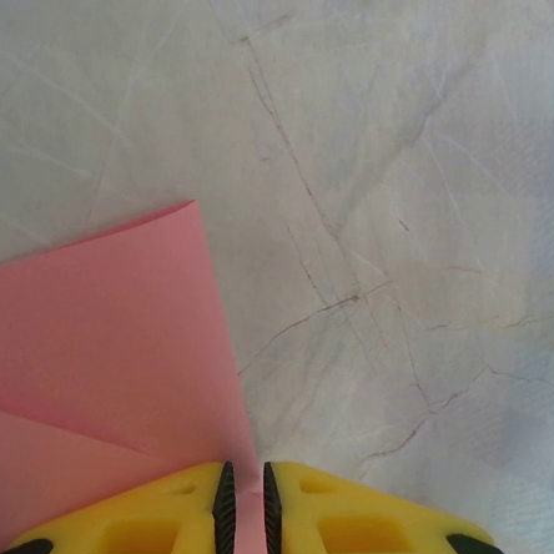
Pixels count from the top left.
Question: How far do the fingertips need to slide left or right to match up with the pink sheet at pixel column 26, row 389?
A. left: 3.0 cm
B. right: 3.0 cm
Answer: A.

